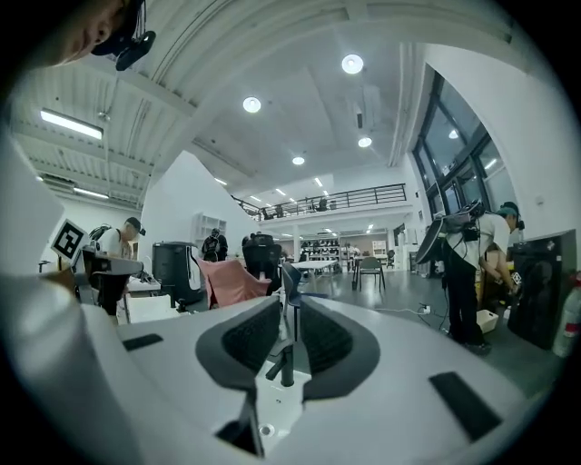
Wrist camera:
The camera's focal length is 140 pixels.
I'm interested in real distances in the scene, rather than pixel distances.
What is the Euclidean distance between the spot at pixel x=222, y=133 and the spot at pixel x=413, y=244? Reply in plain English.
Around 28.5 ft.
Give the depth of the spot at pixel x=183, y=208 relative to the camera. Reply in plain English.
Close to 9.2 ft.
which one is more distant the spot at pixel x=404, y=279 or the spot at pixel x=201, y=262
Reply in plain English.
The spot at pixel x=404, y=279 lies farther out.
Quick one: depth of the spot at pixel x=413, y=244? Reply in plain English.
13.4 ft, roughly.
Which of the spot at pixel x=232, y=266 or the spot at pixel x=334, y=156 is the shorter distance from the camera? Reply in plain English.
The spot at pixel x=232, y=266, by the look of it.
